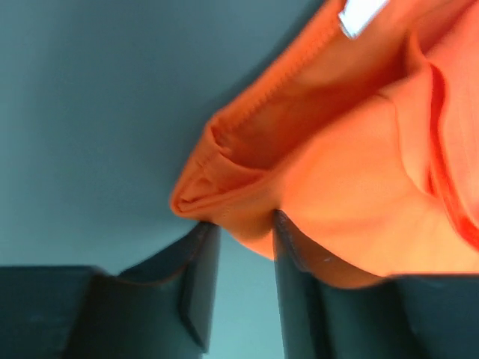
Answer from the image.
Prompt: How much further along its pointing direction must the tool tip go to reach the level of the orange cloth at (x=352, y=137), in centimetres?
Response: 1.9 cm

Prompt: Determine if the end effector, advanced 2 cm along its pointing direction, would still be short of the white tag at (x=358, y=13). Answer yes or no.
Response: Yes

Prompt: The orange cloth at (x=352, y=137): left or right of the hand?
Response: Right

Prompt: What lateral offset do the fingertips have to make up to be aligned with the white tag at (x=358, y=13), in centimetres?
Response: Right: 4.4 cm

